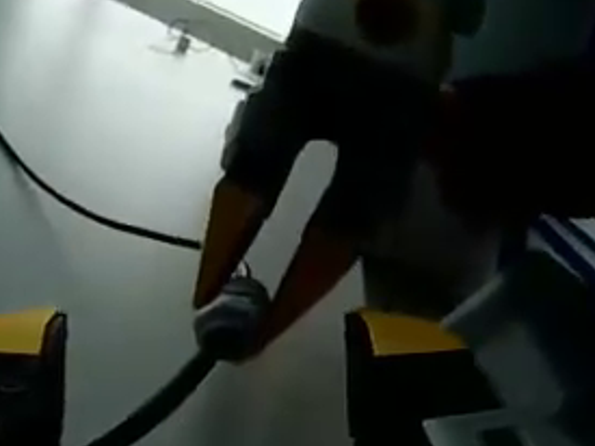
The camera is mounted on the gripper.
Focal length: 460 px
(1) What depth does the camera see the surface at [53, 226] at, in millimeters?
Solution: about 322 millimetres
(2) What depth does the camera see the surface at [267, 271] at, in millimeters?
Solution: about 445 millimetres
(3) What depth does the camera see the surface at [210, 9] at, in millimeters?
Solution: about 2272 millimetres
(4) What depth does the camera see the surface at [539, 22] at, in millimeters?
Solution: about 2087 millimetres
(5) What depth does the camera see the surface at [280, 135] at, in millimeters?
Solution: about 192 millimetres
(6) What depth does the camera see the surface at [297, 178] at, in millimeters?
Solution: about 761 millimetres
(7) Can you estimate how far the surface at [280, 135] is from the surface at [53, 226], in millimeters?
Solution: about 227 millimetres
